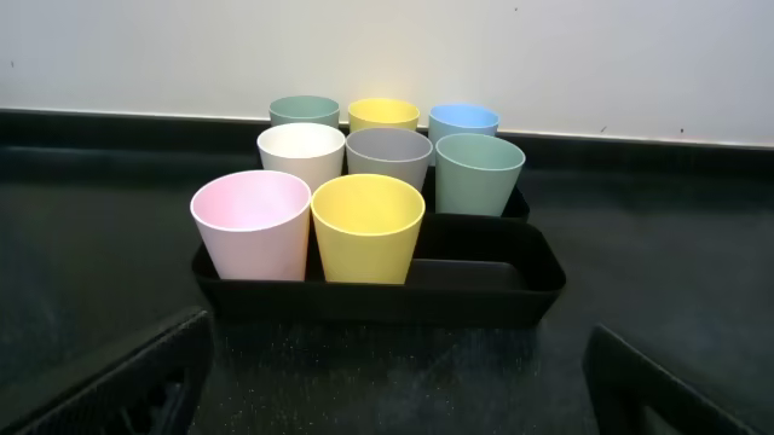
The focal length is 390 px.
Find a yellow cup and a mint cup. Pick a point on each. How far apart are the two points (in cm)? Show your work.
Yellow cup: pixel (367, 204), depth ≈ 29.3 cm
Mint cup: pixel (490, 173), depth ≈ 31.5 cm
Gap in the image plane ≈ 10.2 cm
Depth gap = 31.5 − 29.3 = 2.2 cm
Distance = √(gap in the image plane² + depth gap²) = √(10.2² + 2.2²) = 10.4 cm
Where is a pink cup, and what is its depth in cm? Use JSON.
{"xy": [250, 204], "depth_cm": 28.9}
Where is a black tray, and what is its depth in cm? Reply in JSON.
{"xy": [474, 243], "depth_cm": 33.0}
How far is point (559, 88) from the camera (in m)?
0.46
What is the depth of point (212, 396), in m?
0.23
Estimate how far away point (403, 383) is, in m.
0.24
